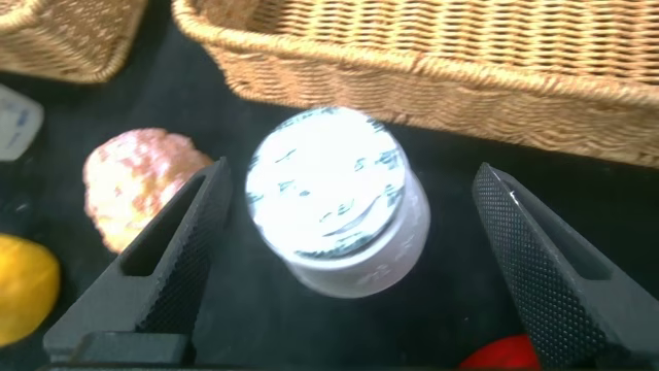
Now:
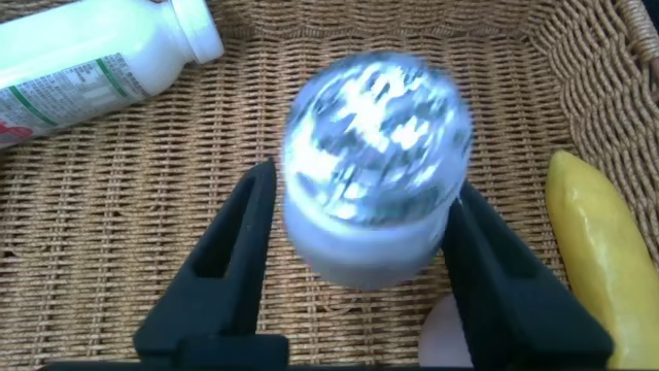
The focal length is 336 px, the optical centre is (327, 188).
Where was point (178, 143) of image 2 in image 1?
out of view
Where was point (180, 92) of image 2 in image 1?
out of view
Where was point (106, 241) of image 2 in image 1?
out of view
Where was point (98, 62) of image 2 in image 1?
out of view
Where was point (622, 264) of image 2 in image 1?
out of view
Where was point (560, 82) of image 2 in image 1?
out of view
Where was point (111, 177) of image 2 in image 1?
out of view
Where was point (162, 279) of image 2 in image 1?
out of view
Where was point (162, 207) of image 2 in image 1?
out of view
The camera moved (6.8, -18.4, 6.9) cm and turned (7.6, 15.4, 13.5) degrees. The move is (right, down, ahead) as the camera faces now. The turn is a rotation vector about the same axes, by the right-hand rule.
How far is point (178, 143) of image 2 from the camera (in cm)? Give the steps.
In image 1: out of view, so can't triangulate
Depth ≈ 21.4 cm
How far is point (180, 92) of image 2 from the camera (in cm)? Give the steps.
In image 1: out of view, so can't triangulate
Depth ≈ 22.4 cm
